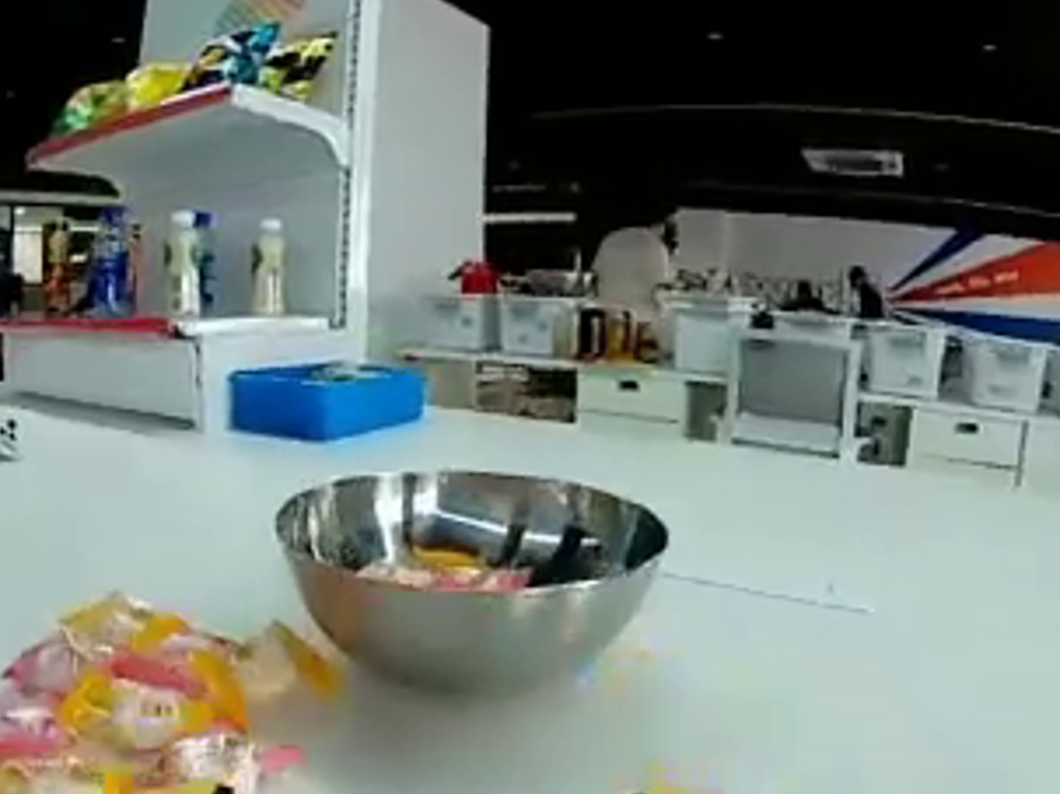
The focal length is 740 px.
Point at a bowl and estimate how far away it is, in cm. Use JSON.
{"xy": [589, 543], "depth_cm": 41.4}
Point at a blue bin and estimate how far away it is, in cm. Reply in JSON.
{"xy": [309, 403], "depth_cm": 102.2}
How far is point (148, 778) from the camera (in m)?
0.259
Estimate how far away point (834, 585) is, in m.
0.519
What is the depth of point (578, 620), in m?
0.304
